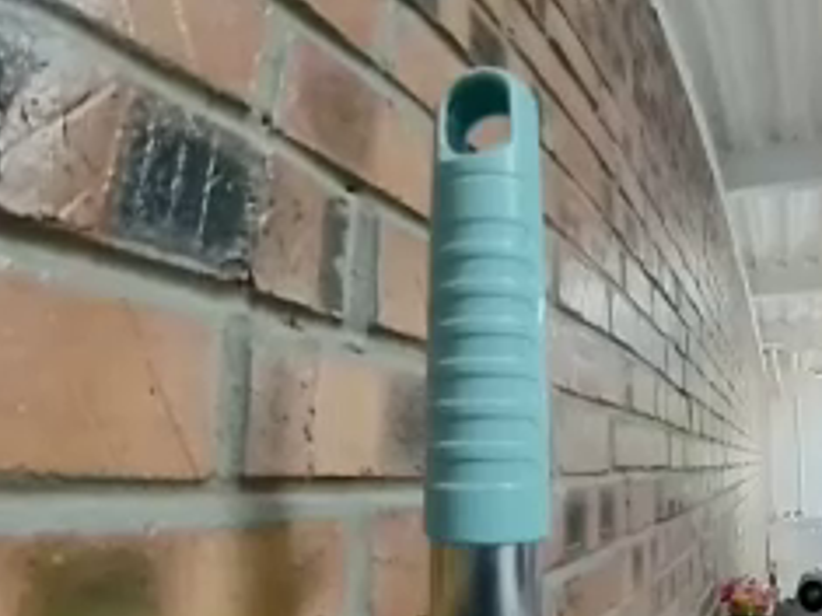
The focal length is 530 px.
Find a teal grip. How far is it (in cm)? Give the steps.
Position in the image: (487, 236)
Opposite edges: (431, 308), (543, 308)
Apparent size = 543 - 431 = 112 px
True size ≈ 2.2 cm
Depth = focal length · true size / apparent size = 530 · 2.2 / 112 = 10.4 cm
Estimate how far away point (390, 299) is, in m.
0.214
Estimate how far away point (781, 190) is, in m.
2.203
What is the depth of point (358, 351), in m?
0.197
